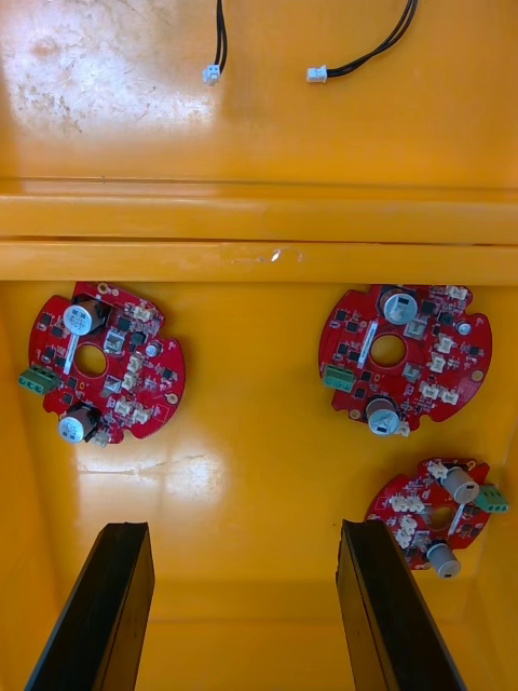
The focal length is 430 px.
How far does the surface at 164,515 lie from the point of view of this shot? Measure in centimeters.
Approx. 28.1 cm
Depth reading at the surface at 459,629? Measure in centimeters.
Approx. 31.2 cm
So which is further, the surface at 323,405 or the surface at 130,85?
The surface at 323,405
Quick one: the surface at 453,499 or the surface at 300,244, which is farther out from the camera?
The surface at 453,499
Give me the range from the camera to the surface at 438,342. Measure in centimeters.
Approx. 22.4 cm
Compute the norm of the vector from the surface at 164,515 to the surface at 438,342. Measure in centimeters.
Approx. 20.3 cm
